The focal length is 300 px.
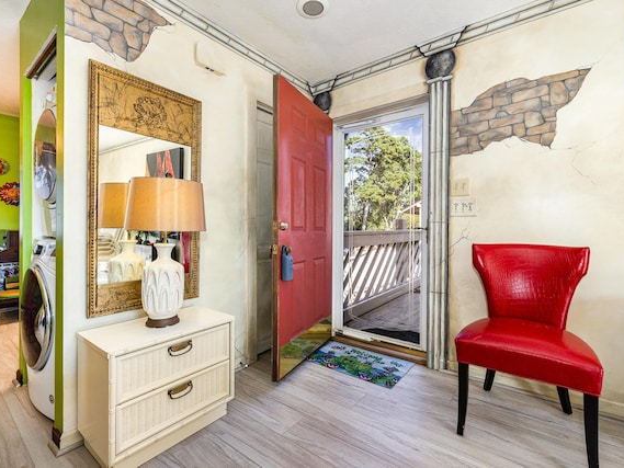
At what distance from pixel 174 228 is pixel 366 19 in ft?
6.19

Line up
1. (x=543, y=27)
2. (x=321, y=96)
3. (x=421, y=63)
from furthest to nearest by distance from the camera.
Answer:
(x=321, y=96), (x=421, y=63), (x=543, y=27)

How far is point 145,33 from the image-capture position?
70.4 inches

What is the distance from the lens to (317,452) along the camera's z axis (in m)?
1.46

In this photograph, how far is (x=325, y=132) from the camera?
2.75 meters

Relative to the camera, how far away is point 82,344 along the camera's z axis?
147 centimetres

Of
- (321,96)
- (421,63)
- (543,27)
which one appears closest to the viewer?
(543,27)

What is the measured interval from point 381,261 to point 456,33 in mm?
1978

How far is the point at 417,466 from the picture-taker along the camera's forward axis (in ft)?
4.45

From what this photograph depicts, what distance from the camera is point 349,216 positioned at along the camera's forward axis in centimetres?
302

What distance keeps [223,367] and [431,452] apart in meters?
1.17

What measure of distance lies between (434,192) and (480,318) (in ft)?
3.22

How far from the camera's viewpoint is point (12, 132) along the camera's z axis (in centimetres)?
403

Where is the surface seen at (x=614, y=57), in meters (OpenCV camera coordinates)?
(1.75, -1.02, 1.68)

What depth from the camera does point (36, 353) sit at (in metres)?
1.77

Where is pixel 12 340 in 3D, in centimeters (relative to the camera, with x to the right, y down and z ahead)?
(-290, 103, 297)

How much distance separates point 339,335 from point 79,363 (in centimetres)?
209

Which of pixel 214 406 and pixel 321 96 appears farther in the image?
pixel 321 96

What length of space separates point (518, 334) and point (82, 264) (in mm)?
2253

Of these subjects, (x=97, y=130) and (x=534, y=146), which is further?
(x=534, y=146)

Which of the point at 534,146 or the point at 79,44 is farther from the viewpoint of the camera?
the point at 534,146

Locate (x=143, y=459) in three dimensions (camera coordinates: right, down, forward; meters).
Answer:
(-0.78, 1.05, 1.41)

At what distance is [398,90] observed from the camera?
8.19ft
